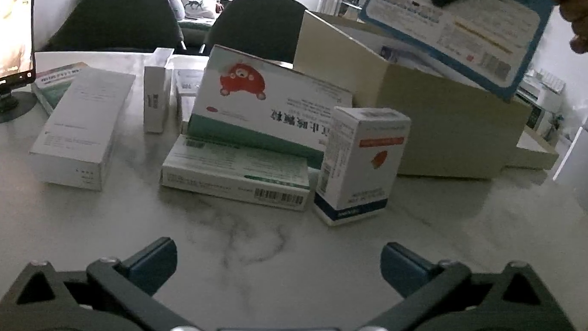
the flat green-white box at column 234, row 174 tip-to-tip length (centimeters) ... 11.2
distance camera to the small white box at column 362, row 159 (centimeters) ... 21.8
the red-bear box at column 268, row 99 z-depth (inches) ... 10.3
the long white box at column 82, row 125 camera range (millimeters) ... 221
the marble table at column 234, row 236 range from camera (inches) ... 8.5
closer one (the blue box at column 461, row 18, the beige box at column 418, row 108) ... blue box
